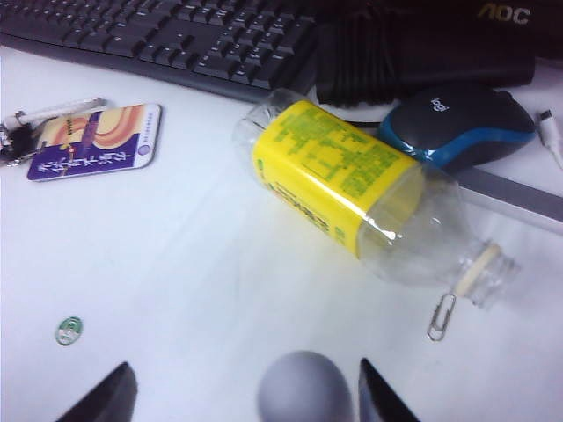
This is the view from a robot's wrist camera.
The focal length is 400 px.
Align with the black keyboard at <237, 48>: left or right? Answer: Left, judging by the image.
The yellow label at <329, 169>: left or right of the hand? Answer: It's right for the yellow label at <329, 169>.
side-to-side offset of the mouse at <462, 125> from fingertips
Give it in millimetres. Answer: My estimate is 106 mm to the right.
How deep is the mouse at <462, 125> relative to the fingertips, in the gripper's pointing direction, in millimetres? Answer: About 162 mm along the axis.
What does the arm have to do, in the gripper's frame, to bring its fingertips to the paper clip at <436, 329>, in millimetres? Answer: In the gripper frame, the offset from the fingertips to the paper clip at <436, 329> is 88 mm to the right, 87 mm down and 91 mm forward.
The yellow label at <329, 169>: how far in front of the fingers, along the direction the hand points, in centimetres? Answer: It's 13.3 cm.
